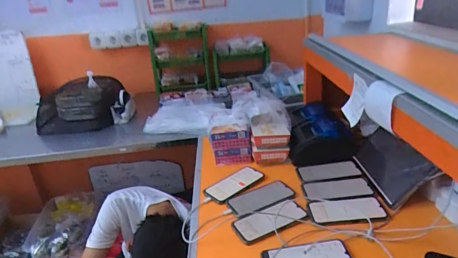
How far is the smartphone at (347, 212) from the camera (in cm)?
76.5
